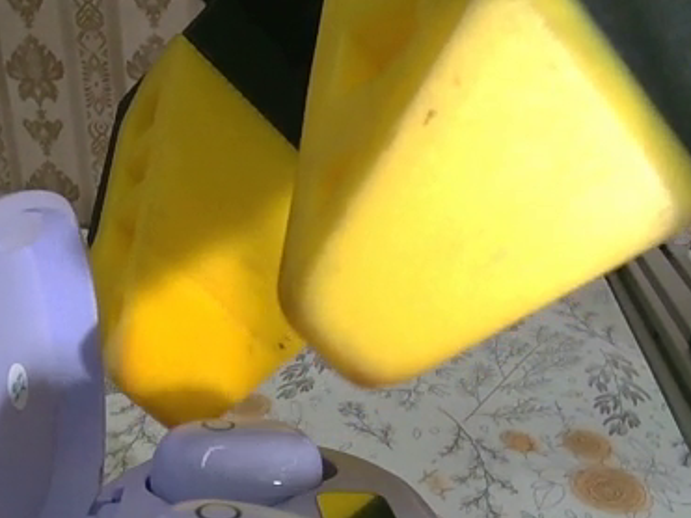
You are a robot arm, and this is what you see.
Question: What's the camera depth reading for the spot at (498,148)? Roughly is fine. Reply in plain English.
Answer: Relative to the camera, the spot at (498,148) sits at a depth of 7 cm.

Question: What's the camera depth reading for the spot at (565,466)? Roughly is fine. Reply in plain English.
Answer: Relative to the camera, the spot at (565,466) sits at a depth of 41 cm.

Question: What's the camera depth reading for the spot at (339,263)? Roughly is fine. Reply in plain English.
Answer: Relative to the camera, the spot at (339,263) sits at a depth of 7 cm.

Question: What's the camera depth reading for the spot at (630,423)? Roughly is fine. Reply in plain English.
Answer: Relative to the camera, the spot at (630,423) sits at a depth of 45 cm.

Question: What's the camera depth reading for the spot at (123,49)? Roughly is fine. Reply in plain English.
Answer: Relative to the camera, the spot at (123,49) sits at a depth of 75 cm.

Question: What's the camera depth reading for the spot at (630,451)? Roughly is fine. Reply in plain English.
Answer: Relative to the camera, the spot at (630,451) sits at a depth of 43 cm.

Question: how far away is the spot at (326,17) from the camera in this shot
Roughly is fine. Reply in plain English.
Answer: Measured from the camera, the spot at (326,17) is 8 cm away.

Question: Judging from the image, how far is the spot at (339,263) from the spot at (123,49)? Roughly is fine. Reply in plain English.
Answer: The segment joining the spot at (339,263) and the spot at (123,49) has a length of 76 cm.

